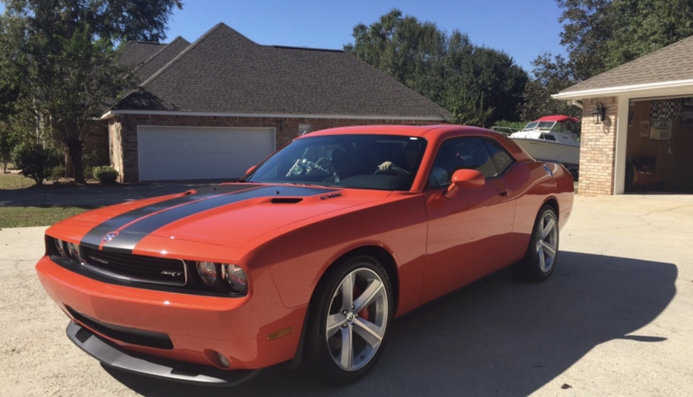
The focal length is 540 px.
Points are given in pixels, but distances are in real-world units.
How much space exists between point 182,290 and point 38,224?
809 centimetres

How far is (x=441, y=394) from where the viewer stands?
312 cm

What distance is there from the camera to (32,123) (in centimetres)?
1766

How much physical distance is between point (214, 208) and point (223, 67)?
20515 millimetres

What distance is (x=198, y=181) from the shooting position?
19.8m

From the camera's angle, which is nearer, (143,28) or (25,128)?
(25,128)

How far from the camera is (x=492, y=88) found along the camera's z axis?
42.0 m

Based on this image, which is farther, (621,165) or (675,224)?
(621,165)

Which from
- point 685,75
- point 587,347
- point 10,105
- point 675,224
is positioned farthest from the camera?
point 10,105

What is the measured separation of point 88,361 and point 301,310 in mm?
1748

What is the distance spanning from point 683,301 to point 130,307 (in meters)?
4.69

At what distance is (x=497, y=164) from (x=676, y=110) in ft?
44.4

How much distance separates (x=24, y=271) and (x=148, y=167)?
14.1m

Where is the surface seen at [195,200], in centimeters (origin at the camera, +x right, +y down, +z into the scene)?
(-102, 1, 365)

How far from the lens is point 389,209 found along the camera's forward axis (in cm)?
340

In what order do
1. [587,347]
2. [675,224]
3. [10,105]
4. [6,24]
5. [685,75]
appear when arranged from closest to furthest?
[587,347], [675,224], [685,75], [10,105], [6,24]

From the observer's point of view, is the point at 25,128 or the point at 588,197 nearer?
the point at 588,197

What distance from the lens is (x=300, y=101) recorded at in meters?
22.3

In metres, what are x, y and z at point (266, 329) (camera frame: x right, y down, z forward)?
(-0.39, 0.63, 2.62)

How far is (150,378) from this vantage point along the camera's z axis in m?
3.32

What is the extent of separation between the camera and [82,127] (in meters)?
18.0

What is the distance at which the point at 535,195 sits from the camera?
5.13 meters

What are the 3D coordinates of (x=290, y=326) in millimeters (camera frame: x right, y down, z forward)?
(-283, 649, 2748)
